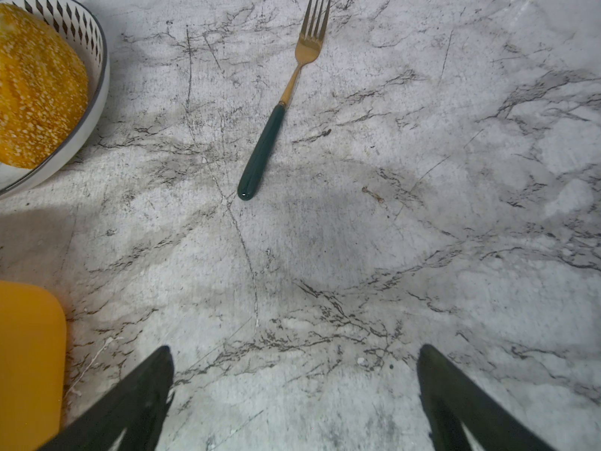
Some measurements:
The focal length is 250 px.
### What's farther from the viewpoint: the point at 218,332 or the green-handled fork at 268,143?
It's the green-handled fork at 268,143.

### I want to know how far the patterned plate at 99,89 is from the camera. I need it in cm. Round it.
Around 20cm.

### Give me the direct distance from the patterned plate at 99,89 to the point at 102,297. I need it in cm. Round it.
Around 16cm.

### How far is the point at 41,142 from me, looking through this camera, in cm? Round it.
Looks like 19cm.

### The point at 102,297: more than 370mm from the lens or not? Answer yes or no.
no

